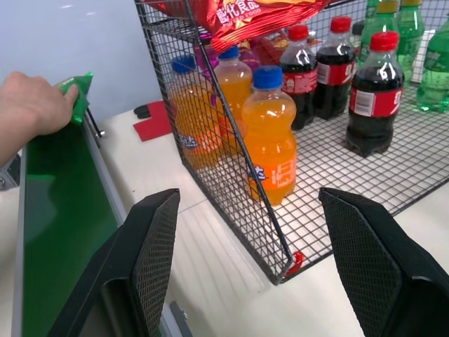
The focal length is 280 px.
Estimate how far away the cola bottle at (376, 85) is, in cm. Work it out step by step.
True span: about 15.8 cm
Opposite edges: (364, 157), (386, 31)
Apparent span = sqrt((386 - 364)^2 + (157 - 31)^2) = 128 px
Depth = focal length * true span / apparent span = 280 * 15.8 / 128 = 34.6 cm
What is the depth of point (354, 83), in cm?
34.9
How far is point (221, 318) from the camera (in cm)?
23.4
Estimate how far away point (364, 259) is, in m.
0.07
